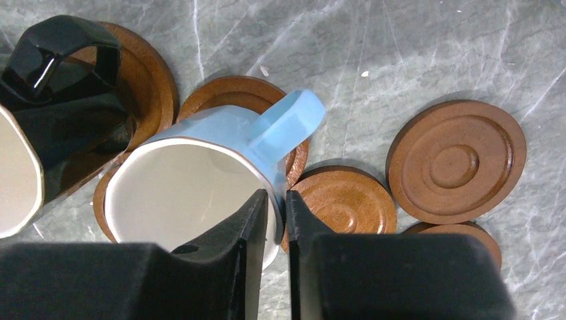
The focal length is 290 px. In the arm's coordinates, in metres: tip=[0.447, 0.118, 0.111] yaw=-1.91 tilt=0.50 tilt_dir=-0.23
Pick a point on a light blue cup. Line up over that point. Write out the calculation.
Light blue cup: at (187, 178)
Spot straight below the gripper: (289, 137)
Error right in the picture ≈ -0.058 m
Error up in the picture ≈ -0.004 m
Picture right, in the arm's axes = (cos(yaw), sin(yaw)) = (cos(-1.91), sin(-1.91)) = (-0.333, -0.943)
Picture up, in the arm's axes = (-sin(yaw), cos(yaw)) = (0.943, -0.333)
Move = error right · picture right + error up · picture up = -0.058 · (-0.333, -0.943) + (-0.004) · (0.943, -0.333) = (0.016, 0.056) m
Goal = tip + move = (0.447, 0.118) + (0.016, 0.056) = (0.463, 0.174) m
Distance to move = √(0.016² + 0.056²) = 0.058 m
Lined up before the move (within 0.02 m)? 0.058 ≥ 0.02, so no
